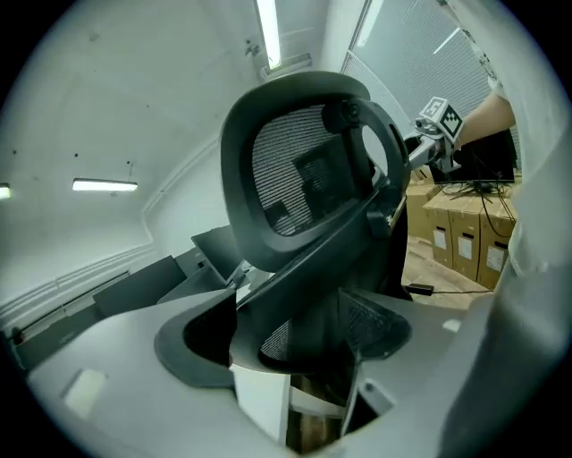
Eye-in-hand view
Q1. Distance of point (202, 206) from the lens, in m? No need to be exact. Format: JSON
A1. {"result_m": 2.5}

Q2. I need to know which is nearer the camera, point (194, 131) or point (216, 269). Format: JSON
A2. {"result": "point (216, 269)"}

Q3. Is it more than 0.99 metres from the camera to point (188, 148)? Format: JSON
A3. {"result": true}

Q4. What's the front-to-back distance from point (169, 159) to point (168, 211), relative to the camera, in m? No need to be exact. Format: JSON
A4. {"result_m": 0.4}

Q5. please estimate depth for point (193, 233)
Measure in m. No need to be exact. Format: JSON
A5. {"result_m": 2.5}

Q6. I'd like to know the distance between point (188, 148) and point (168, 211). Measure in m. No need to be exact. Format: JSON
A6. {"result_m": 1.4}

